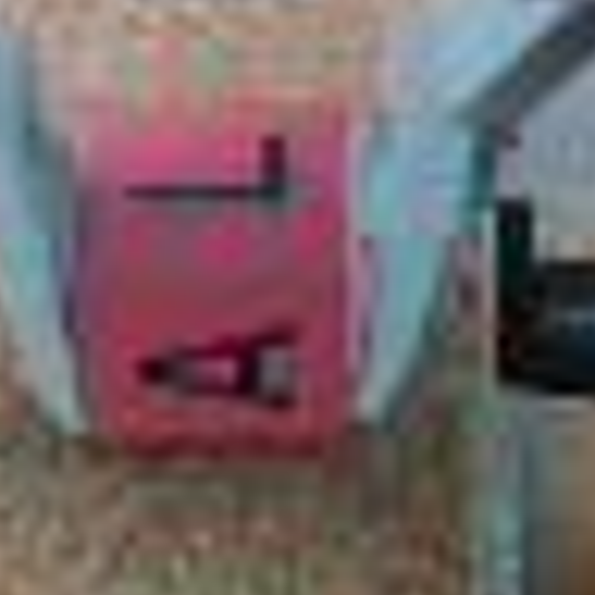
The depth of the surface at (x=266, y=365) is 7.1 inches.
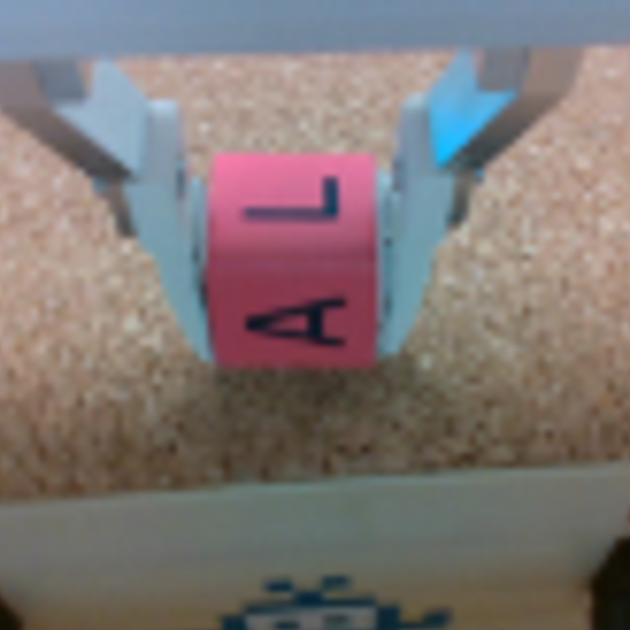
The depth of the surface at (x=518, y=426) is 7.3 inches.
